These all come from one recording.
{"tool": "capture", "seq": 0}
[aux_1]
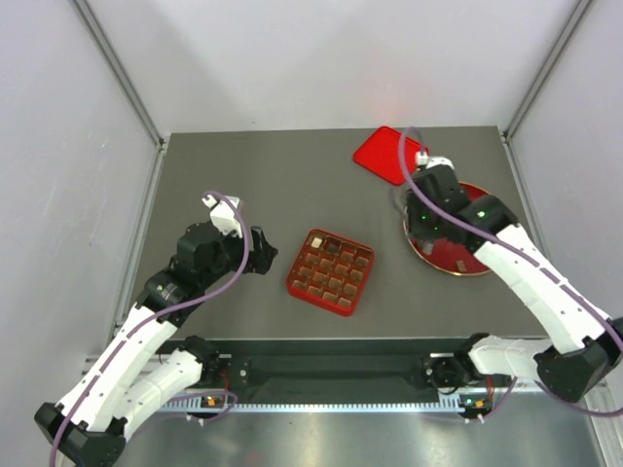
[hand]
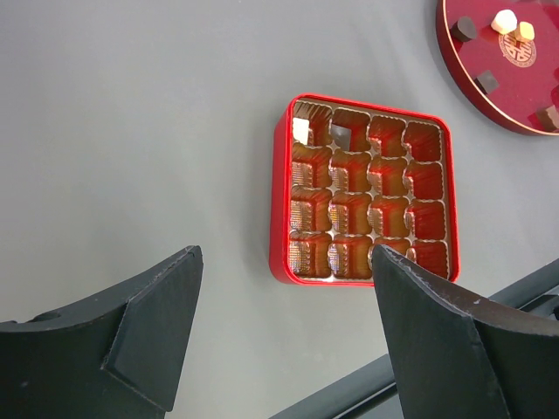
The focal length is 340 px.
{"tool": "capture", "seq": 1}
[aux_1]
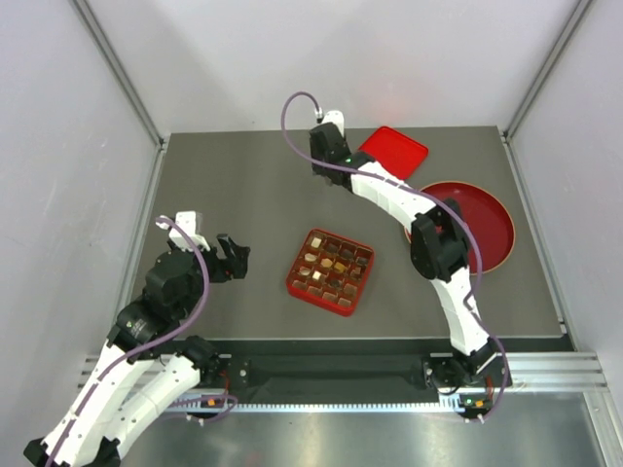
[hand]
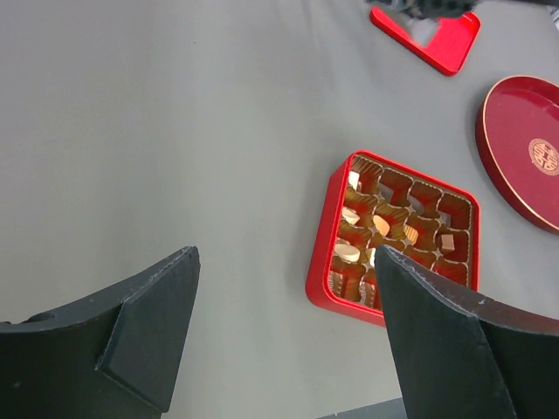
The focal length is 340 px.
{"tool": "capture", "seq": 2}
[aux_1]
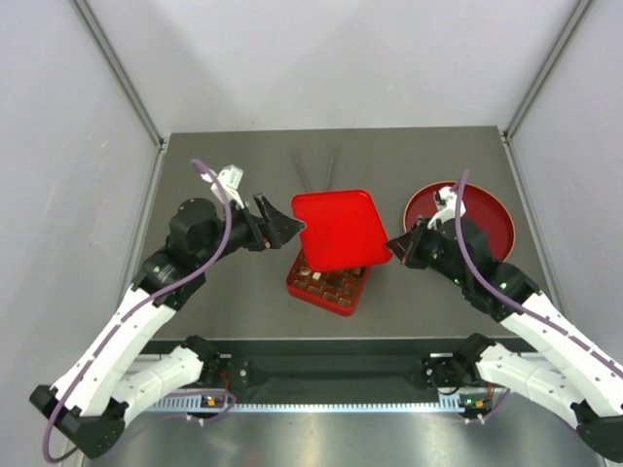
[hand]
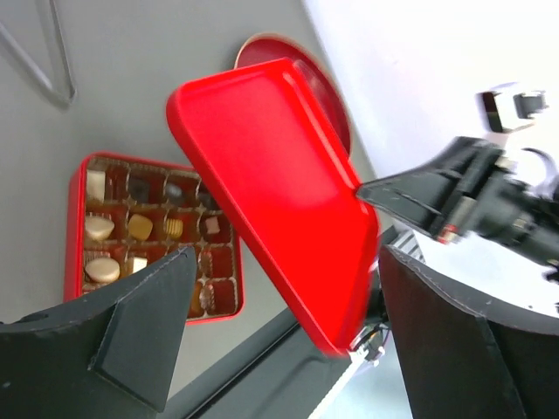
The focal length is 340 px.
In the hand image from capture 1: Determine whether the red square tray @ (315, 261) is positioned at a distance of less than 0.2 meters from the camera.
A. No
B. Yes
A.
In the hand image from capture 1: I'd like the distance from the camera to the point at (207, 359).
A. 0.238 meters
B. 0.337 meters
B.
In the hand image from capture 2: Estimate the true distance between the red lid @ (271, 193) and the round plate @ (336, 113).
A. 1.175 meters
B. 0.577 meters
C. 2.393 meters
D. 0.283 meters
B.
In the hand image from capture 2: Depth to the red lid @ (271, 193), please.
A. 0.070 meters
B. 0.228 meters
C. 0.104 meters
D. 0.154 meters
B.
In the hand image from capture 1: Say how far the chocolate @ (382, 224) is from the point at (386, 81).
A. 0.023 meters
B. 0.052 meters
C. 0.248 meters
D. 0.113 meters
C.
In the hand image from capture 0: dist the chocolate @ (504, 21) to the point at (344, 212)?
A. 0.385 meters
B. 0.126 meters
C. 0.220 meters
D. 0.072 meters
A.
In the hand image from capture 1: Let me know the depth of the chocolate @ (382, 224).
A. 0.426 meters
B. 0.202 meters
A.
